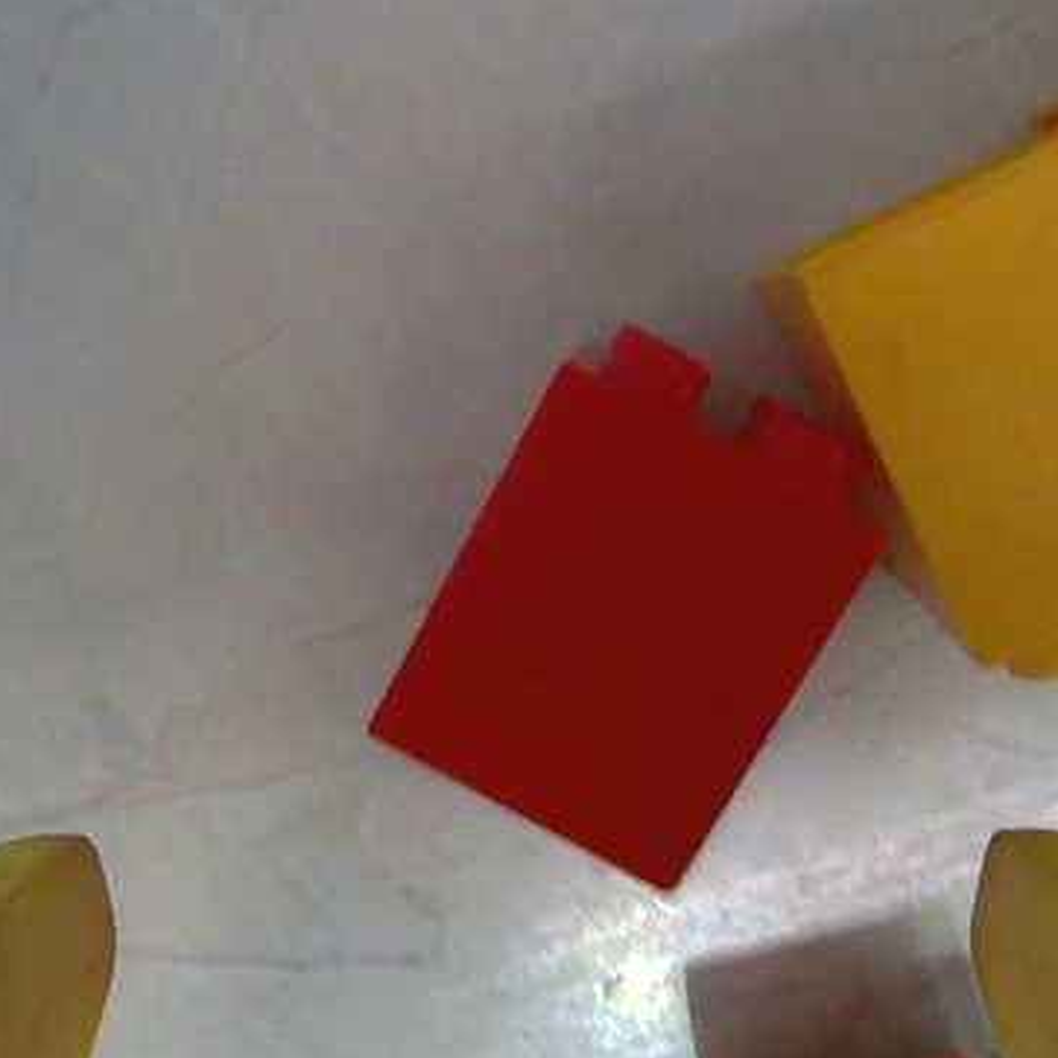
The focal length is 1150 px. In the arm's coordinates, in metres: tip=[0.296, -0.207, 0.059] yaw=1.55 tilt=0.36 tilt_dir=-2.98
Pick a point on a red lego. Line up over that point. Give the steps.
Red lego: pixel (659, 568)
Where the gripper would land: (546, 838)
Gap right in the image ≈ 0.009 m
Gap up in the image ≈ 0.024 m
Image right, in the arm's axes = (cos(yaw), sin(yaw)) = (cos(1.55), sin(1.55)) = (0.021, 1.000)
Image up, in the arm's axes = (-sin(yaw), cos(yaw)) = (-1.000, 0.021)
Move = gap right × image right + gap up × image up = 0.009 × (0.021, 1.000) + 0.024 × (-1.000, 0.021) = (-0.024, 0.010) m
Goal = tip + move = (0.296, -0.207) + (-0.024, 0.010) = (0.272, -0.197) m
Distance to move = √((-0.024)² + 0.010²) = 0.026 m
Lined up already (within 0.02 m)? 0.026 ≥ 0.02, so no
